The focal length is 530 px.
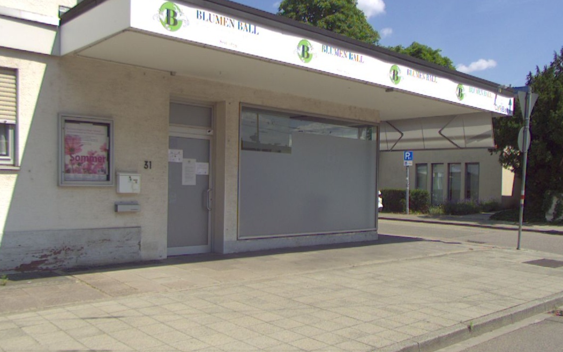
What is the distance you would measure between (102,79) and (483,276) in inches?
259

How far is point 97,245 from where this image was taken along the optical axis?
7.96 metres

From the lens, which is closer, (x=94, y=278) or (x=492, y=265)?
(x=94, y=278)

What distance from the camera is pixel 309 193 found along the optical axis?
11246 mm

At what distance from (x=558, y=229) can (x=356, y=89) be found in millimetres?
11549

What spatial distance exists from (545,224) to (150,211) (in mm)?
15997

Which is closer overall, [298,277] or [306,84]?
[298,277]

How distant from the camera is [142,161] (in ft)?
28.0

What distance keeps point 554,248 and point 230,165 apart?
8351 mm

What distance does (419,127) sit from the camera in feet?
48.0

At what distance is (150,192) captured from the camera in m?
8.65

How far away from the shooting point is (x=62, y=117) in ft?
24.9

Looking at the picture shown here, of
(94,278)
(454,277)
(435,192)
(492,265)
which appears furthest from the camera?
(435,192)

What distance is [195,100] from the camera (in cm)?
953

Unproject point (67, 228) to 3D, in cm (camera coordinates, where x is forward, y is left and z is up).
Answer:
(767, 315, -74)

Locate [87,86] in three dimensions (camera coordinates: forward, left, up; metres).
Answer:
(7.87, 2.92, 1.29)

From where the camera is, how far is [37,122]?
741 centimetres

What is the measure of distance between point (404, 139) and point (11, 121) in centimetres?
1064

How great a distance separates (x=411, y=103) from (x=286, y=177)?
360 cm

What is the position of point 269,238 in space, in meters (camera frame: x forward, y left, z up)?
(10.43, 0.25, -1.18)

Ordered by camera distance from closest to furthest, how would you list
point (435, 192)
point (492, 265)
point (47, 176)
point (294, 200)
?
point (47, 176), point (492, 265), point (294, 200), point (435, 192)

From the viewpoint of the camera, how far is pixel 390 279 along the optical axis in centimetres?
777
